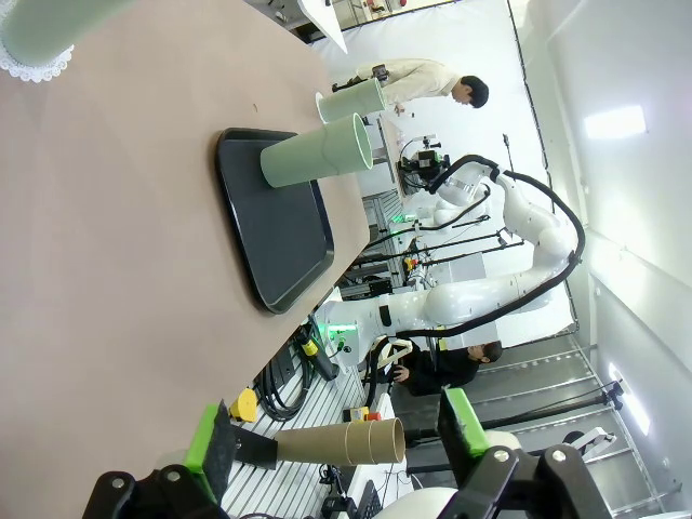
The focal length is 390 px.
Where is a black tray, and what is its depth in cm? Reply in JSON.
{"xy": [282, 227], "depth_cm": 62.1}
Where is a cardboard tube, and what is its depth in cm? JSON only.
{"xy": [387, 443], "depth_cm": 63.7}
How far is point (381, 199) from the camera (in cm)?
221.9
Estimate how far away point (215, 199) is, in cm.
45.0
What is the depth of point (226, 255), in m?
0.45
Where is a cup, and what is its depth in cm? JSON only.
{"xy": [337, 148], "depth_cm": 51.8}
